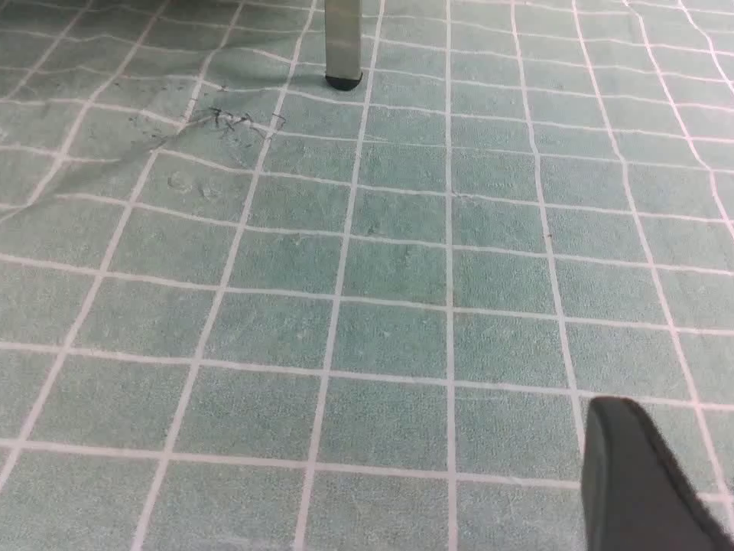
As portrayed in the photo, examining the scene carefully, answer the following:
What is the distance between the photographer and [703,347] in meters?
0.278

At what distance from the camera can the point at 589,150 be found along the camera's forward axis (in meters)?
0.381

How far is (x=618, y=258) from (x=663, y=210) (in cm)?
5.1

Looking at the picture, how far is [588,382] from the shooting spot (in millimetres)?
260

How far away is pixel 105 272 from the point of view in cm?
29.0

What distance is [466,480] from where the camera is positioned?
22.8 cm

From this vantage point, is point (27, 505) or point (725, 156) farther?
point (725, 156)

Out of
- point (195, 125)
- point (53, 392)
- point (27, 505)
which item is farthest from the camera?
point (195, 125)

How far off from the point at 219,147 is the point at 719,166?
272 mm

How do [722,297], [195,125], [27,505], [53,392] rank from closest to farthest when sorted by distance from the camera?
[27,505] → [53,392] → [722,297] → [195,125]

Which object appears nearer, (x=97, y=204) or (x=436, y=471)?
(x=436, y=471)

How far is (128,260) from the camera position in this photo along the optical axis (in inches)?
11.66

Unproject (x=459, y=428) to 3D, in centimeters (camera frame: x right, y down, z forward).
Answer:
(3.3, 5.4, 24.3)

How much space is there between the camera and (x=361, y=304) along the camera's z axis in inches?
11.21

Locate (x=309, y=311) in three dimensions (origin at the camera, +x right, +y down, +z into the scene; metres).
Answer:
(-0.023, 0.015, 0.281)

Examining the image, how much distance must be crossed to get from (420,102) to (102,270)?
0.207 metres

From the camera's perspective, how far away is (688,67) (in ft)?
1.524

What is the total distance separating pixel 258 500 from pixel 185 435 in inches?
1.40

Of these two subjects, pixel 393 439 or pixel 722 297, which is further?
pixel 722 297

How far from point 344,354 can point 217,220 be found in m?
0.096

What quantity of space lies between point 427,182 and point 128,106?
165 millimetres

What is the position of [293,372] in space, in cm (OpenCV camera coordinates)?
(-2.7, 3.6, 25.8)

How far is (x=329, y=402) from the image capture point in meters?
0.249
